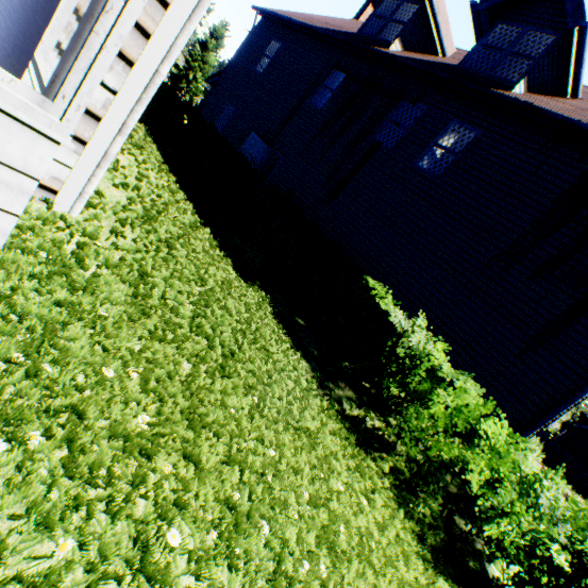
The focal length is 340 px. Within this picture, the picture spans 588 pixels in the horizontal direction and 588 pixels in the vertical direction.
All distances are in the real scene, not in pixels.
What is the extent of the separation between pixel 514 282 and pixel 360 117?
769cm

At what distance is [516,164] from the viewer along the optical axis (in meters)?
9.07

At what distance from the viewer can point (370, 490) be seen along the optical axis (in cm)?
369

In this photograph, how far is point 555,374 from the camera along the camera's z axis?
24.2 ft

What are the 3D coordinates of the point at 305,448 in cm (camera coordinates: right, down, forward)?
(11, 149, 322)

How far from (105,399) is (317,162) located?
12420 millimetres

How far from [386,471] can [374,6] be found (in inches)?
668

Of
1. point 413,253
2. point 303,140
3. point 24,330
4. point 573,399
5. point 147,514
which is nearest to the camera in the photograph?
point 147,514

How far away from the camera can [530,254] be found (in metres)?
8.31

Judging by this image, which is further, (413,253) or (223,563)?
(413,253)

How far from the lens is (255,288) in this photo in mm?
5508

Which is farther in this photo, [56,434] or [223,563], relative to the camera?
[223,563]

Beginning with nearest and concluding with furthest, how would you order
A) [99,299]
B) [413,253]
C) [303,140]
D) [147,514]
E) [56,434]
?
[56,434] → [147,514] → [99,299] → [413,253] → [303,140]

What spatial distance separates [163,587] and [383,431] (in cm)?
388

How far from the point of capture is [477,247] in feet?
29.5

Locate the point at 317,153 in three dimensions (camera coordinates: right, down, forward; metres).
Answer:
(0.84, -5.20, 13.03)

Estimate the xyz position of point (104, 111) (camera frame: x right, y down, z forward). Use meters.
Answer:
(-1.48, -1.41, 2.66)

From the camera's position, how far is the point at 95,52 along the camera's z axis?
1.58 m

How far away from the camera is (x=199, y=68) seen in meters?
41.7

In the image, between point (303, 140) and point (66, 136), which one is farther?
point (303, 140)

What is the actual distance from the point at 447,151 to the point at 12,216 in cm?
1091

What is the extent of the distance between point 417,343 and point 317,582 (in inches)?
143

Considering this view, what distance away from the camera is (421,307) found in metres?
9.31
